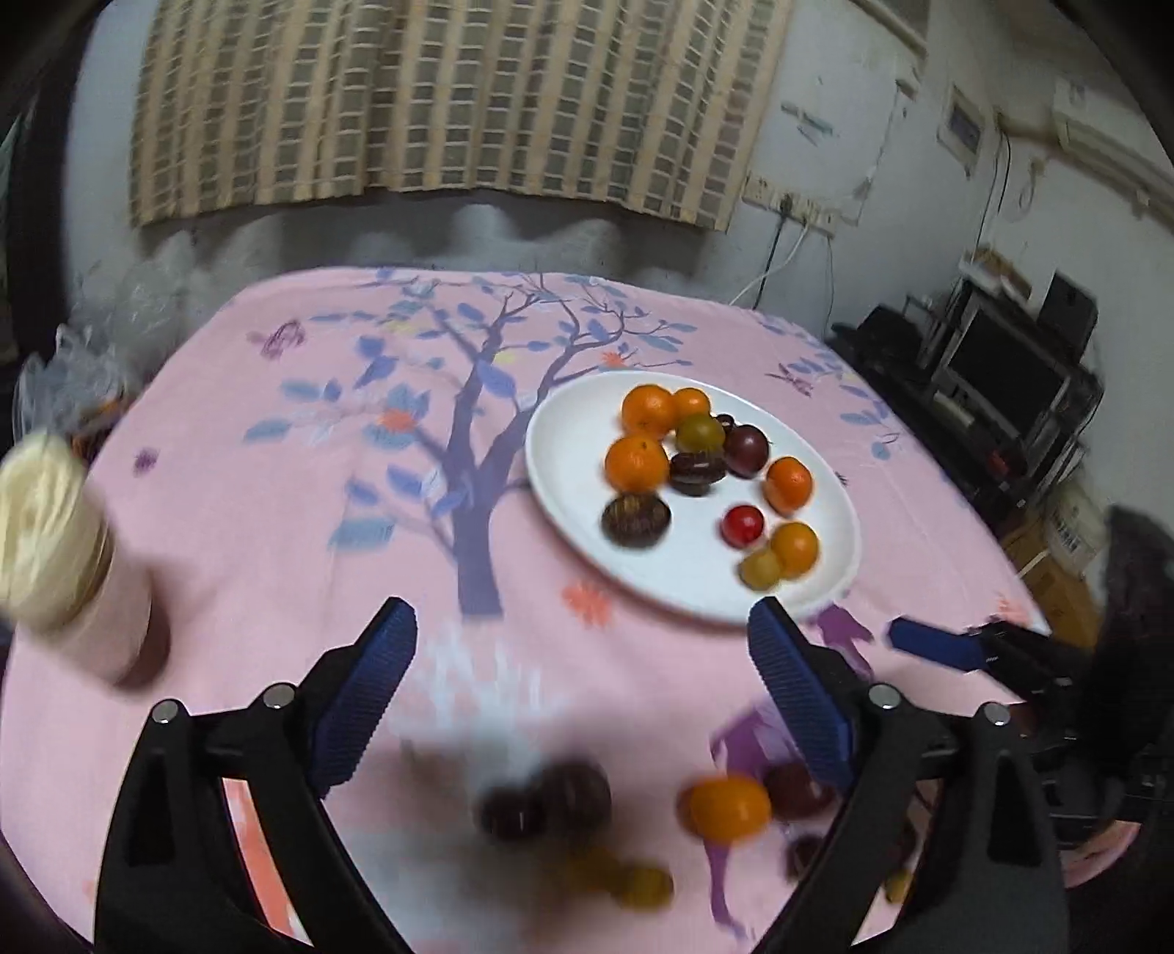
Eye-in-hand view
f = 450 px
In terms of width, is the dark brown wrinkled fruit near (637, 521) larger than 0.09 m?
Nope.
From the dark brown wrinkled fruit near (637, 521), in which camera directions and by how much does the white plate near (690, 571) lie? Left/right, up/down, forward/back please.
Right by 0.03 m / down by 0.03 m / forward by 0.00 m.
